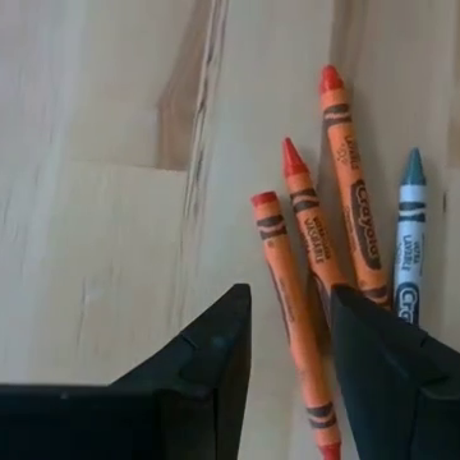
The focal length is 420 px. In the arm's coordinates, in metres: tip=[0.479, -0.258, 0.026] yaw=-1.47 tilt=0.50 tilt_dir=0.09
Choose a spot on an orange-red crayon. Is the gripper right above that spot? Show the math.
Orange-red crayon: at (270, 219)
Where the gripper would land: (289, 304)
Offset right in the image: about -0.006 m
Offset up in the image: about 0.027 m
Image right, in the arm's axes = (cos(yaw), sin(yaw)) = (cos(-1.47), sin(-1.47)) = (0.101, -0.995)
Image up, in the arm's axes = (-sin(yaw), cos(yaw)) = (0.995, 0.101)
Move = offset right * image right + offset up * image up = -0.006 * (0.101, -0.995) + 0.027 * (0.995, 0.101) = (0.026, 0.009) m
Target = tip + move = (0.479, -0.258) + (0.026, 0.009) = (0.505, -0.249) m
Length of the move = sqrt(0.026^2 + 0.009^2) = 0.028 m
Lined up (within 0.02 m)? 0.028 >= 0.02, so no
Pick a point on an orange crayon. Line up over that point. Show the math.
Orange crayon: at (309, 216)
Where the gripper would land: (289, 304)
Offset right in the image: about 0.007 m
Offset up in the image: about 0.027 m
Image right, in the arm's axes = (cos(yaw), sin(yaw)) = (cos(-1.47), sin(-1.47)) = (0.101, -0.995)
Image up, in the arm's axes = (-sin(yaw), cos(yaw)) = (0.995, 0.101)
Move = offset right * image right + offset up * image up = 0.007 * (0.101, -0.995) + 0.027 * (0.995, 0.101) = (0.028, -0.004) m
Target = tip + move = (0.479, -0.258) + (0.028, -0.004) = (0.507, -0.262) m
Length of the move = sqrt(0.028^2 + (-0.004)^2) = 0.028 m
Lined up before moving (within 0.02 m)? 0.028 >= 0.02, so no
